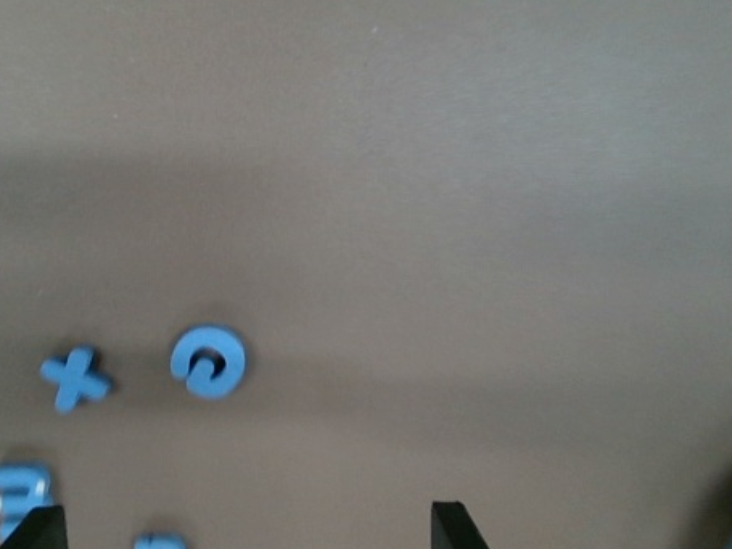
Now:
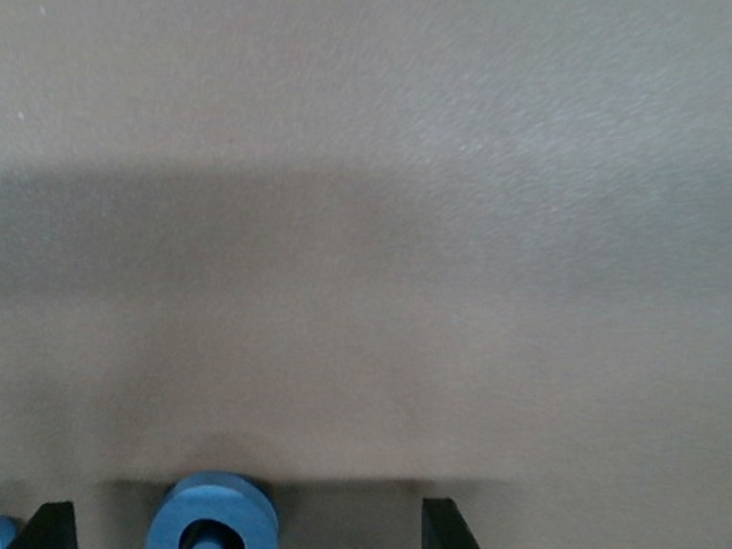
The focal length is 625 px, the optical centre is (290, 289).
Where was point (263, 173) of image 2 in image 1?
[247, 157]
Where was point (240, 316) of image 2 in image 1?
[230, 235]
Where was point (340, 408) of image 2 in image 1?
[281, 289]
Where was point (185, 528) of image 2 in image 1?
[192, 352]
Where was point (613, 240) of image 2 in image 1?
[432, 206]
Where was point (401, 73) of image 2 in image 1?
[324, 109]
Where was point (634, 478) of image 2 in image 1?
[439, 337]
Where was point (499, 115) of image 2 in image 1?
[374, 135]
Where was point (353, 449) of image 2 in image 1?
[287, 313]
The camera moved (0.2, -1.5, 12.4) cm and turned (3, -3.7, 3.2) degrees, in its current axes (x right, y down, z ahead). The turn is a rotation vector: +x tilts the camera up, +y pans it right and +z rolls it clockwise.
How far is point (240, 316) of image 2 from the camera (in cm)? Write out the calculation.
In image 1: (230, 235)
Lens distortion: small
Corrected for the turn = (230, 235) rotated by (-3, 3.7, -3.2) degrees = (269, 270)
Disparity in y = 270 - 316 = -46 px
Pixels from centre = 270 - 289 = -19 px
Depth = (focal length × move down - pixels from centre × move ahead) / disparity = (625 × (-1.5) - (-19) × 12.4) / (-46) = (-937.5 - (-235.6)) / (-46) = -701.9 / (-46) = 15.3 cm
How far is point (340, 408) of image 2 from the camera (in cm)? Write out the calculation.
In image 1: (281, 289)
Lens distortion: small
Corrected for the turn = (281, 289) rotated by (-3, 3.7, -3.2) degrees = (322, 321)
Disparity in y = 321 - 408 = -87 px
Pixels from centre = 321 - 289 = 32 px
Depth = (focal length × move down - pixels from centre × move ahead) / disparity = (625 × (-1.5) - 32 × 12.4) / (-87) = (-937.5 - 396.8) / (-87) = -1334.3 / (-87) = 15.3 cm
